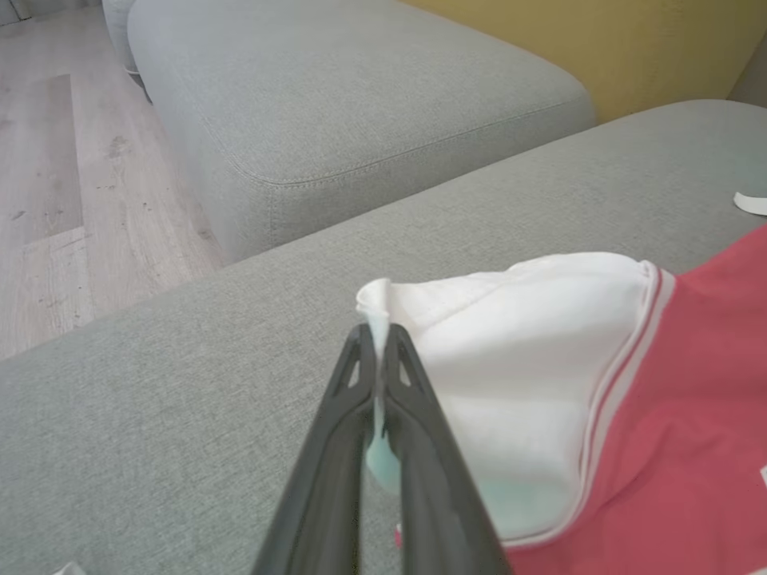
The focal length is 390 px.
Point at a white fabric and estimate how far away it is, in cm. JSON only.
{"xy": [521, 332], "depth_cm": 13.2}
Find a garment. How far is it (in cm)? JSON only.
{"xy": [719, 472], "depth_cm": 15.8}
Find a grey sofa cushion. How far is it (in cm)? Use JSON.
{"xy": [98, 456], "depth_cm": 18.0}
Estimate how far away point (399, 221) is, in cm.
30.8
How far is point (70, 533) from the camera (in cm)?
15.7
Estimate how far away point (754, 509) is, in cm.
14.8
